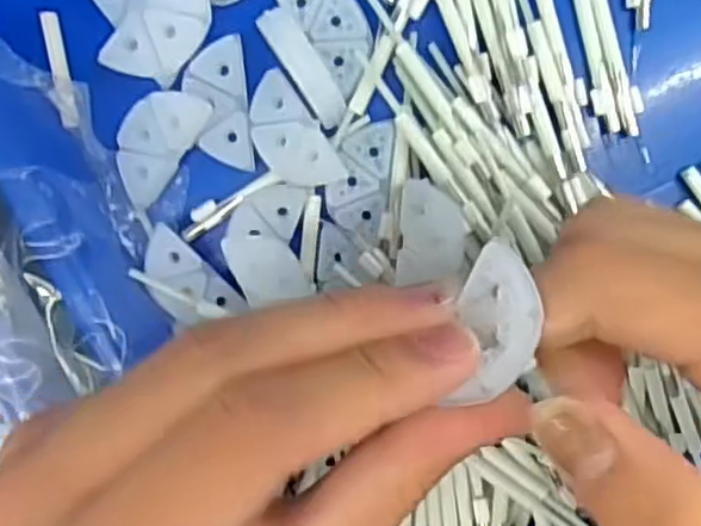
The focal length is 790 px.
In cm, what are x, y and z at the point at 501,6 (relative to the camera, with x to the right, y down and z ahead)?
(4.7, -7.8, 24.9)

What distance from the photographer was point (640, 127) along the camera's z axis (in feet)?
0.831

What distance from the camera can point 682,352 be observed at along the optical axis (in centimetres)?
15.6

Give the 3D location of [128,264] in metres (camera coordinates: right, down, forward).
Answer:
(-0.068, 0.001, 0.254)

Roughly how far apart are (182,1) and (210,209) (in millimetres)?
61

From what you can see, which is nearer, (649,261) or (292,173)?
(649,261)

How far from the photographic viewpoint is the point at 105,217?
0.253 m

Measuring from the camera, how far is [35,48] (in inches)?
10.14

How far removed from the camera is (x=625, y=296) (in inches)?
6.27

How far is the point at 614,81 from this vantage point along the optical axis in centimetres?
25.2

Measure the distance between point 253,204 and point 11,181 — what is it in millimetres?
68

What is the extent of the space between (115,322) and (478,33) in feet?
0.468

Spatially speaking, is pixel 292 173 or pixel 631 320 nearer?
pixel 631 320

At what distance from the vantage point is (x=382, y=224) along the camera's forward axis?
0.837ft

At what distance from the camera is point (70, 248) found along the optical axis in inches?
9.47

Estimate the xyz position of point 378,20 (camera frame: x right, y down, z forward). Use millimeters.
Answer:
(9, -73, 252)

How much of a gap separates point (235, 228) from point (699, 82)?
155 mm

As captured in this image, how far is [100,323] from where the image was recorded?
9.73 inches

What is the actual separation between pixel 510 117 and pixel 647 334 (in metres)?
0.110

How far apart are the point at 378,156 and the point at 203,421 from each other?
0.132 m
